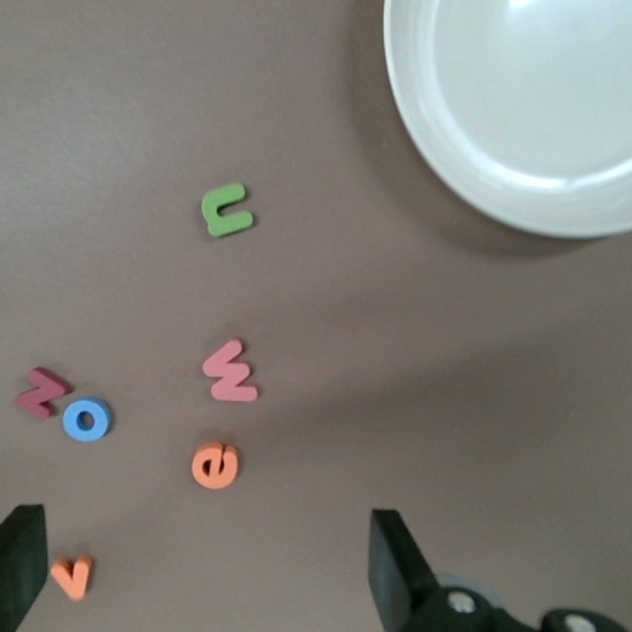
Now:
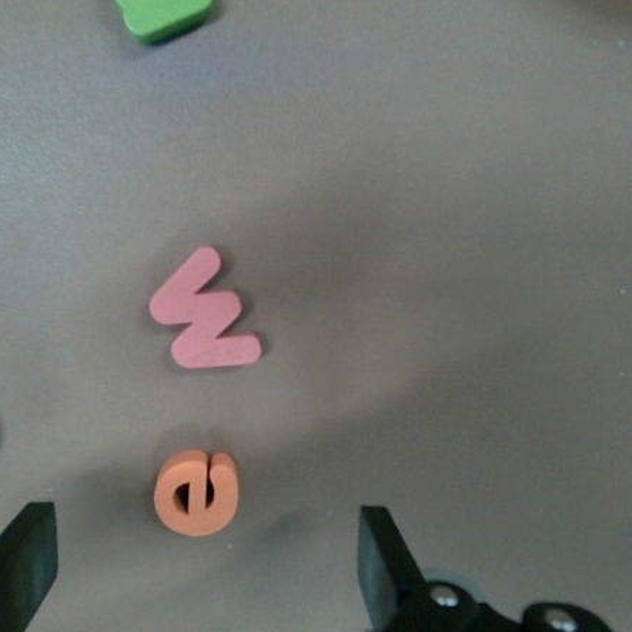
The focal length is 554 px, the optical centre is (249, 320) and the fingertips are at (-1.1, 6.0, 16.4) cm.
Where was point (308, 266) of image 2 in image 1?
[287, 353]
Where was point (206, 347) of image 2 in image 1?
[229, 390]
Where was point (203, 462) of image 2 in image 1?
[220, 449]
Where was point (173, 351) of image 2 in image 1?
[211, 390]
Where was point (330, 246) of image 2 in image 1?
[300, 343]
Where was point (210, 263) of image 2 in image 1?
[236, 347]
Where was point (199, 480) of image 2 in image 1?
[216, 458]
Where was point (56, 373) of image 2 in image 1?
[148, 393]
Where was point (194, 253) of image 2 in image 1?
[229, 341]
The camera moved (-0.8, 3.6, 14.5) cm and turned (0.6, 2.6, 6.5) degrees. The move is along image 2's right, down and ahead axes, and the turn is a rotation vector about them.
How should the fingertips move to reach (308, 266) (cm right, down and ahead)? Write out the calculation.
In image 1: (287, 353)
Lens distortion: small
Corrected for the turn = (287, 353) rotated by (-0.6, -2.6, -6.5) degrees = (266, 356)
Parallax in y = 356 - 266 = 90 px
Pixels from centre = 356 - 320 = 36 px
Depth = (focal length * move down - pixels from centre * move ahead) / parallax = (554 * 3.6 - 36 * 14.5) / 90 = (1994.4 - 522) / 90 = 1472.4 / 90 = 16.4 cm
Right of the camera = (x - centre x) * depth / focal length = (308 - 249) * 16.4 / 554 = 1.7 cm
Down from the camera = (y - centre y) * depth / focal length = (266 - 320) * 16.4 / 554 = -1.6 cm
Offset = (right, down, depth) - fingertips = (1.7, -1.6, 16.4) - (-1.1, 6.0, 16.4) = (2.8, -7.6, 0.0) cm
Between the fingers? no
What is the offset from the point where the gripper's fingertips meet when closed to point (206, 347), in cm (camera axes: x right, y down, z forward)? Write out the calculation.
In image 1: (229, 390)
Lens distortion: small
Corrected for the turn = (229, 390) rotated by (-0.6, -2.6, -6.5) degrees = (212, 399)
Parallax in y = 399 - 347 = 52 px
Pixels from centre = 399 - 320 = 79 px
Depth = (focal length * move down - pixels from centre * move ahead) / parallax = (554 * 3.6 - 79 * 14.5) / 52 = (1994.4 - 1145.5) / 52 = 848.9 / 52 = 16.3 cm
Right of the camera = (x - centre x) * depth / focal length = (206 - 249) * 16.3 / 554 = -1.3 cm
Down from the camera = (y - centre y) * depth / focal length = (347 - 320) * 16.3 / 554 = 0.8 cm
Offset = (right, down, depth) - fingertips = (-1.3, 0.8, 16.3) - (-1.1, 6.0, 16.4) = (-0.2, -5.2, -0.1) cm
Between the fingers? no
